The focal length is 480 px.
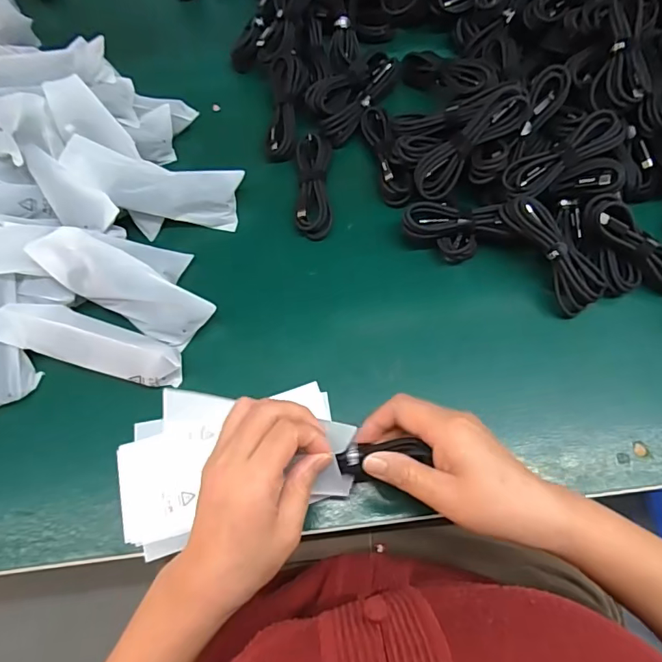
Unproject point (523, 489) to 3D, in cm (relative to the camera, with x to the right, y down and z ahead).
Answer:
(11.6, 9.5, 28.6)

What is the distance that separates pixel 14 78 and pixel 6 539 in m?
0.40

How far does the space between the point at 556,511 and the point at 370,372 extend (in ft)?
0.58

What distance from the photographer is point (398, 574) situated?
1.154ft

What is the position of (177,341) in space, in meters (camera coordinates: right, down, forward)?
(-0.132, 0.009, 0.411)

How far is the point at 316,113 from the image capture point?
0.47 meters

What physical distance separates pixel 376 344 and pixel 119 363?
21.4 centimetres

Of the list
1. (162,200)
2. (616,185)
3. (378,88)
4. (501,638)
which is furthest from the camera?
(378,88)

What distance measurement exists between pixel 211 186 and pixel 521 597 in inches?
15.63

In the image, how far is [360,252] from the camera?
1.472ft

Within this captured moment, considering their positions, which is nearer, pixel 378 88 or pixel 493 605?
pixel 493 605

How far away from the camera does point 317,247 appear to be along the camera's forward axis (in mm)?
454

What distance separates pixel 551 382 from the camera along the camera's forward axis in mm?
402

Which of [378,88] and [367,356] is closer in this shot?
[367,356]

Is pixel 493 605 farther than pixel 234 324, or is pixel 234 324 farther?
pixel 234 324

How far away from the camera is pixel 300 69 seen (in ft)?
1.59

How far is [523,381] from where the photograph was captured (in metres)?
0.40

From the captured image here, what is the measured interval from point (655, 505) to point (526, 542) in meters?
0.88

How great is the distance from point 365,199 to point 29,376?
342 mm

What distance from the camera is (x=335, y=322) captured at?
16.86 inches

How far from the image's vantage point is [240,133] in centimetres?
50.5

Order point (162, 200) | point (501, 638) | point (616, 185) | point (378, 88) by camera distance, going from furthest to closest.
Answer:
point (378, 88) > point (162, 200) > point (616, 185) > point (501, 638)

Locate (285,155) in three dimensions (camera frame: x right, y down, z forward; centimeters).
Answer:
(-4.6, -17.6, 47.7)
